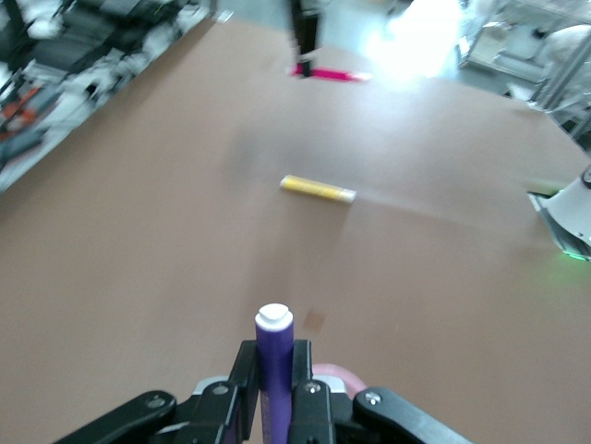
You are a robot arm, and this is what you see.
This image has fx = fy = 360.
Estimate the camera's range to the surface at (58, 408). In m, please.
0.341 m
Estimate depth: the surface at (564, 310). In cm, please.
58.2 cm
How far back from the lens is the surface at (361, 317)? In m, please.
0.487 m
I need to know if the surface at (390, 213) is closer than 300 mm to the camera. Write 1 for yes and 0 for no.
0
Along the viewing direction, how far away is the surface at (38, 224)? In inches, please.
18.8 in
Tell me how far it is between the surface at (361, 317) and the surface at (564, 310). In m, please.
0.364 m
